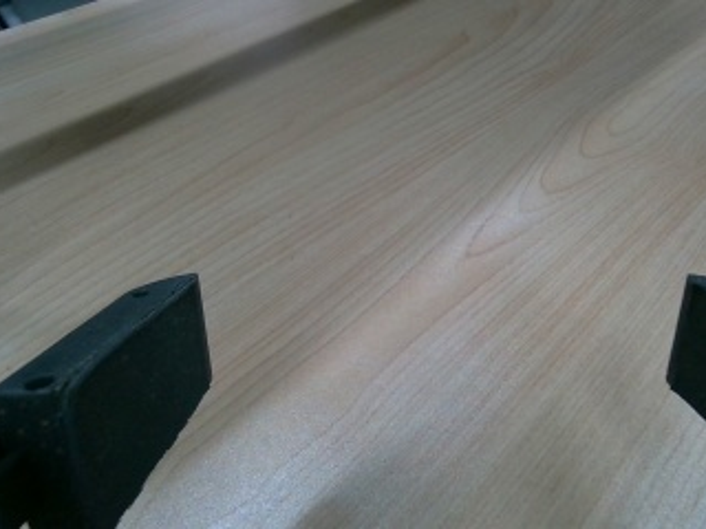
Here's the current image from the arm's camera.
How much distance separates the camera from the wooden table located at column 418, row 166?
0.203 m.
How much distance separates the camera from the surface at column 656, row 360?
0.124 m.
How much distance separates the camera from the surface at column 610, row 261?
0.151 m.
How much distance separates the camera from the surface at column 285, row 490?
0.118 m.
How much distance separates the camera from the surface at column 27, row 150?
0.263 m.
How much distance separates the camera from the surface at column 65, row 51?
0.361 m.
